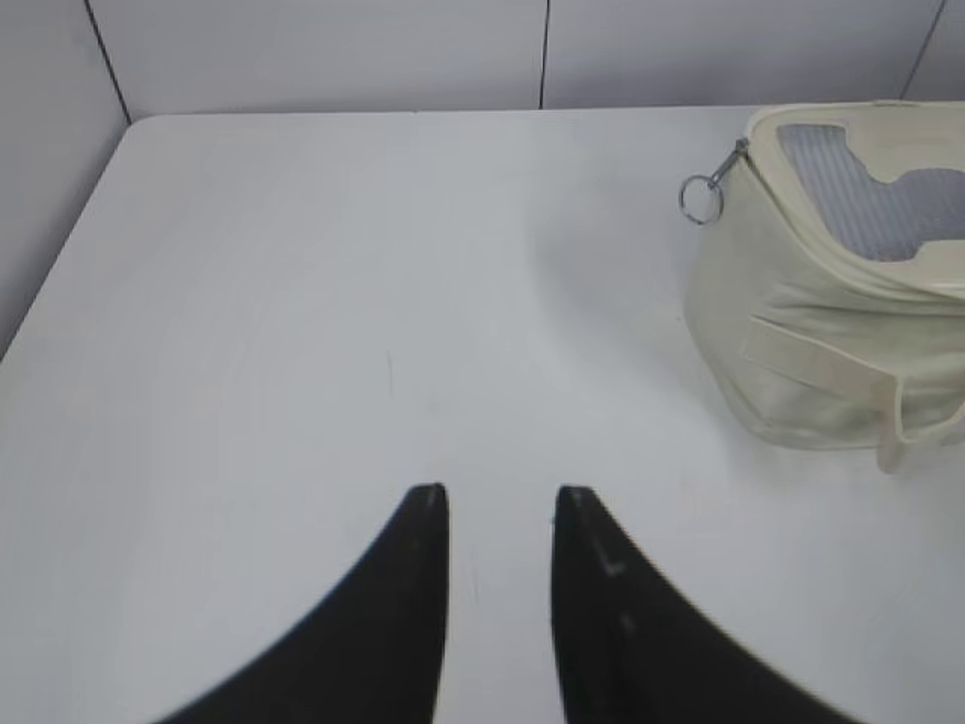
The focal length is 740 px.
How far away along the pointing direction is the bag at pixel x=825, y=305 from the gripper fingertips?
Answer: Roughly 25.0 cm
Left of the end effector or right of it, where's the bag at pixel x=825, y=305?
Answer: Right
